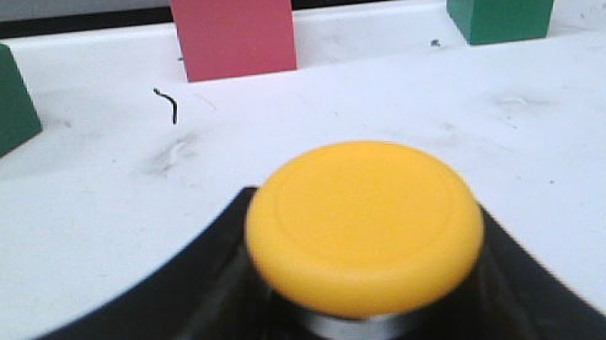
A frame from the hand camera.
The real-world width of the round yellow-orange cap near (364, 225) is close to 37 mm.
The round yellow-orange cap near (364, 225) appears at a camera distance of 93 mm.
